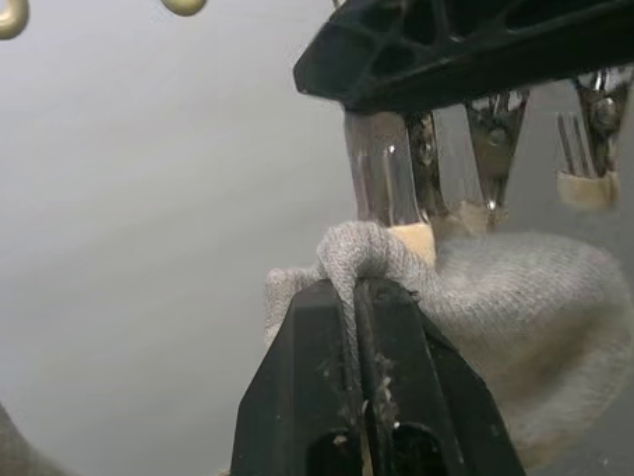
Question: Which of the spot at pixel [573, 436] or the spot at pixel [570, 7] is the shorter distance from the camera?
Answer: spot at pixel [570, 7]

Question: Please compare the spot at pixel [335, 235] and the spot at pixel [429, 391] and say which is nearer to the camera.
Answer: spot at pixel [429, 391]

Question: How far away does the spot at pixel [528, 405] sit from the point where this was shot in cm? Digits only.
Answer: 11.2

